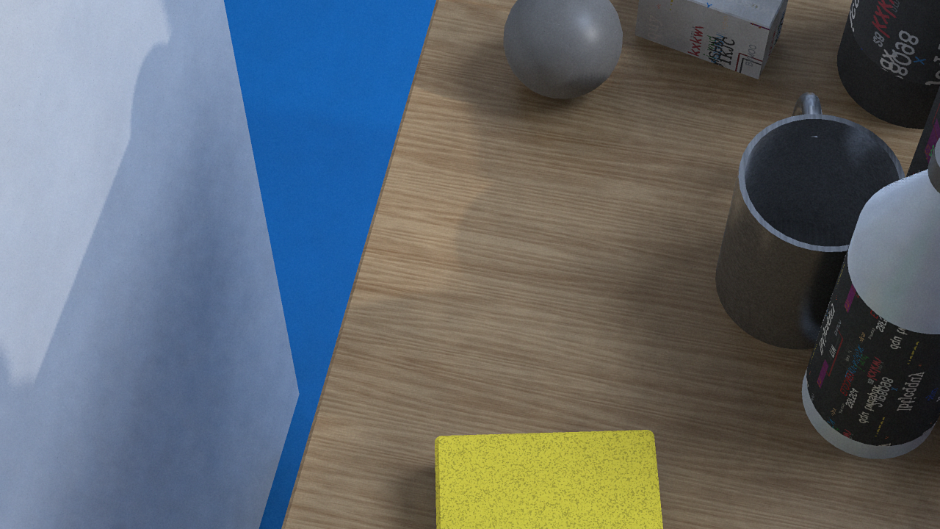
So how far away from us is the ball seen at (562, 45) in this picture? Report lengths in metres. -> I'd estimate 0.926 meters.
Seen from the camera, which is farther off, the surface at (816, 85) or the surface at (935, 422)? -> My answer is the surface at (816, 85).
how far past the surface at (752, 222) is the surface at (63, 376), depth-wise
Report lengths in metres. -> 0.250 meters.
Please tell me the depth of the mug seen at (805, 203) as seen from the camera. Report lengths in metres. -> 0.914 meters or so.
